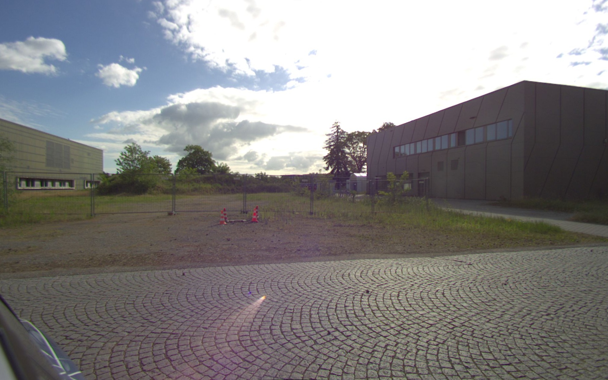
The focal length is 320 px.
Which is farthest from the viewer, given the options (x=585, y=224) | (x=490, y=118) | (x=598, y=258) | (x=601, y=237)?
(x=490, y=118)

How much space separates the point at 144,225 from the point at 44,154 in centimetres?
5537

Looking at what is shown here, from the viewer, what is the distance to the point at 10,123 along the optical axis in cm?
4445

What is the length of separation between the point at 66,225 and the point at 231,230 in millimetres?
6727

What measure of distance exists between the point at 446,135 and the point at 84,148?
71.2 metres

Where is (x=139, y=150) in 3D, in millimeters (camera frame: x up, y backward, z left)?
(6042, -50845, 25760)

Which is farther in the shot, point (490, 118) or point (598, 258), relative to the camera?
point (490, 118)

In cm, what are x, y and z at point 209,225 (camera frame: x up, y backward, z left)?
(-134, -1199, 340)

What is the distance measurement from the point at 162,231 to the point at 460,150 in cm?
3200

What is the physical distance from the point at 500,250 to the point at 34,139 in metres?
64.3

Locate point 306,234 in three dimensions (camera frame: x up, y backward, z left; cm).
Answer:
(-141, -1000, -21)

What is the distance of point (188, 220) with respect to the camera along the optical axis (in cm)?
1337

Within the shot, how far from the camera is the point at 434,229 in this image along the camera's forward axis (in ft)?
37.8

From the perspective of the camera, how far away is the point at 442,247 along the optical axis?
8078mm

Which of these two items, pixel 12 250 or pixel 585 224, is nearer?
pixel 12 250

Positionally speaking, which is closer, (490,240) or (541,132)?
(490,240)

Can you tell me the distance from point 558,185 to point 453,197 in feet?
30.1

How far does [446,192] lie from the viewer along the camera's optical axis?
35.5 m

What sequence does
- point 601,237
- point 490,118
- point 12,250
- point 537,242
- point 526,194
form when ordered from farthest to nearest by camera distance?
point 490,118 → point 526,194 → point 601,237 → point 537,242 → point 12,250

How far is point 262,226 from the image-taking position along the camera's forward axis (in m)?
11.5

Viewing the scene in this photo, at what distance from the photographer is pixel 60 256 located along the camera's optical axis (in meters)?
6.76

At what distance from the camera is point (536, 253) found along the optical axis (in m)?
7.36

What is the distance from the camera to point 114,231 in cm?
1073
